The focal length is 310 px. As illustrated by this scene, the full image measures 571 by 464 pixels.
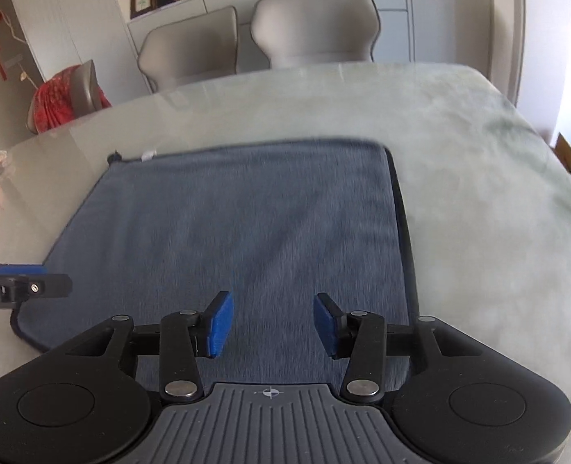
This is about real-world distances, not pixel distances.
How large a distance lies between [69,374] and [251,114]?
0.42 meters

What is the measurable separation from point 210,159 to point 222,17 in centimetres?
92.7

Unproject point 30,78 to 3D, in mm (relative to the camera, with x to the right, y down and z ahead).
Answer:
(-1647, -997, 1277)

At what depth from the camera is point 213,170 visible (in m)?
0.32

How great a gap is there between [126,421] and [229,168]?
293mm

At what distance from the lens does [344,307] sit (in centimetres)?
18.9

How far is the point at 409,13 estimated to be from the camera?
3.079 feet

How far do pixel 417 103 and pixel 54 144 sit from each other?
78.2 cm

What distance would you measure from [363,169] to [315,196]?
0.06 meters

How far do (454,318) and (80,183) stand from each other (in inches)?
19.32

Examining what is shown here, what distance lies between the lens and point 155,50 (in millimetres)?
995

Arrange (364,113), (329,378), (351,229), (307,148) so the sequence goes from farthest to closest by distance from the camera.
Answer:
(364,113) > (307,148) > (351,229) > (329,378)

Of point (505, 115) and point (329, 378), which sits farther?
point (505, 115)

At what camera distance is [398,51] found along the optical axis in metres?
1.08

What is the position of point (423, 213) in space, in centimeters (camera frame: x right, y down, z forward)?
(11.5, -1.5, 23.7)

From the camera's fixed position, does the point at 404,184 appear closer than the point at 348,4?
Yes

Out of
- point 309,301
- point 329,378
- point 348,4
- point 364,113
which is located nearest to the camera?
point 329,378

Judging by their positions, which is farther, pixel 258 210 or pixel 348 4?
pixel 348 4

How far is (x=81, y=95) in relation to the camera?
929 millimetres

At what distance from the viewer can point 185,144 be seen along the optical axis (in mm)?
390

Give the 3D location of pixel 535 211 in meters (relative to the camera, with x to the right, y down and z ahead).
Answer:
(0.232, -0.017, 0.213)

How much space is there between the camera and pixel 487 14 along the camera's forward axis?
829 millimetres

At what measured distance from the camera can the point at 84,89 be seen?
0.91 meters
